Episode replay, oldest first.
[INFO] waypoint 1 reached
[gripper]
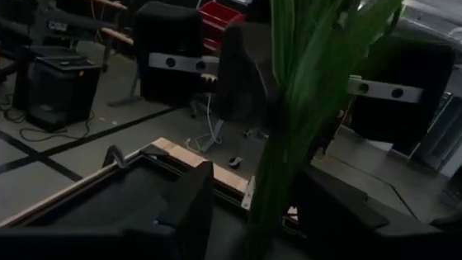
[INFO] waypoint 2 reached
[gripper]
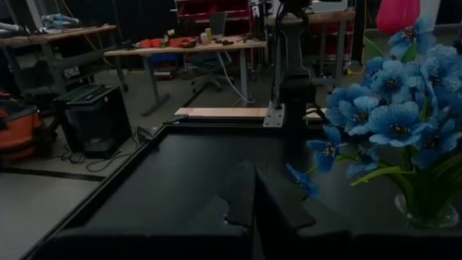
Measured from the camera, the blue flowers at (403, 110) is 5.7 in away.
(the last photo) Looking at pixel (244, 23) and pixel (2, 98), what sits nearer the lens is pixel (2, 98).
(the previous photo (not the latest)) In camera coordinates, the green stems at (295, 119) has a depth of 3.8 in.
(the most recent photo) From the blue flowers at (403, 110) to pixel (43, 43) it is 146.8 in.
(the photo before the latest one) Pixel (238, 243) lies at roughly 22.0 in from the camera.
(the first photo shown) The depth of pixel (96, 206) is 19.8 in.
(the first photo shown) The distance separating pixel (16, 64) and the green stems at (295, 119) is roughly 107.2 in.
